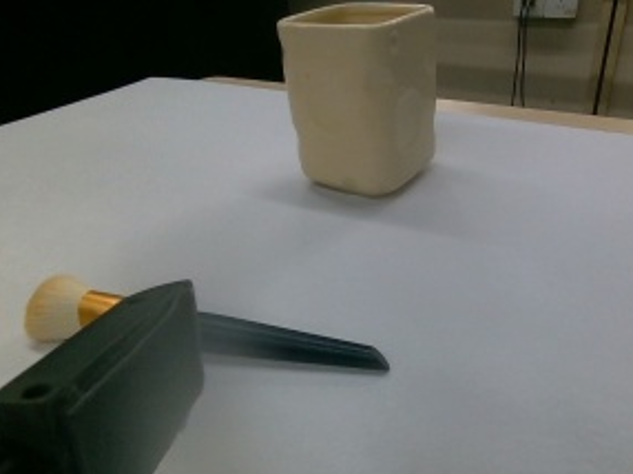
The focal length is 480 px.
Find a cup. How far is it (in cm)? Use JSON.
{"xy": [359, 47], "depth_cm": 26.6}
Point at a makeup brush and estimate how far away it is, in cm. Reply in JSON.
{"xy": [65, 304], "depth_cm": 21.7}
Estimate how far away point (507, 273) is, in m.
0.250
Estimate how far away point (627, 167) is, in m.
0.345
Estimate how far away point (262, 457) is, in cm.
17.2
